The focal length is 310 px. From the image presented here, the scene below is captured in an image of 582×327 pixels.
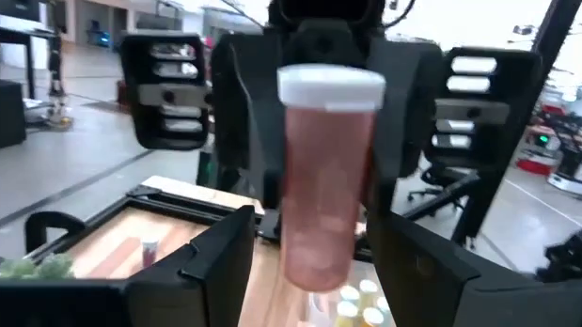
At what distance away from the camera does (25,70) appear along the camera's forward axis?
11.419 ft

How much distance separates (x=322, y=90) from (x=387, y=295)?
0.207ft

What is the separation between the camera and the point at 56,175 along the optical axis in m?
2.438

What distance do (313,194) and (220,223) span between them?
2.8 cm

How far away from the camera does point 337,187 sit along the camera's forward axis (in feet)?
0.270

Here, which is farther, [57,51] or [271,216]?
[57,51]

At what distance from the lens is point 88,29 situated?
517.4cm

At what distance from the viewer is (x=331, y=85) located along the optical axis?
73 millimetres

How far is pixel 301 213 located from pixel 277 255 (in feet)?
1.868

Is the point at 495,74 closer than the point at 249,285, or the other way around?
the point at 495,74

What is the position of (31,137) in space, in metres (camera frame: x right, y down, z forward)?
(-2.626, -0.261, 3.031)

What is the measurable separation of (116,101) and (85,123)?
128.8 centimetres

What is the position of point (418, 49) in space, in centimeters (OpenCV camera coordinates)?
(5.9, -5.3, 14.1)

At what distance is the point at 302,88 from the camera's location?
2.87 inches

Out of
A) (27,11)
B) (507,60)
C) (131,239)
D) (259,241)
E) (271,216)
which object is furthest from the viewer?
(27,11)

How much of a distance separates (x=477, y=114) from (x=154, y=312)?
0.515 feet

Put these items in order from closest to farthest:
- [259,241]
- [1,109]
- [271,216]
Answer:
[259,241] < [271,216] < [1,109]

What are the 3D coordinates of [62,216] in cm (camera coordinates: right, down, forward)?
(-40.2, 9.4, 52.6)

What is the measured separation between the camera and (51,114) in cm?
342.1

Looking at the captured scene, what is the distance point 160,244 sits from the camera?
0.581 meters

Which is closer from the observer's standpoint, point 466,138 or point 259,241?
point 466,138

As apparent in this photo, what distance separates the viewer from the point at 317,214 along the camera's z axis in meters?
0.084

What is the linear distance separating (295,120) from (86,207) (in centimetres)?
248.7
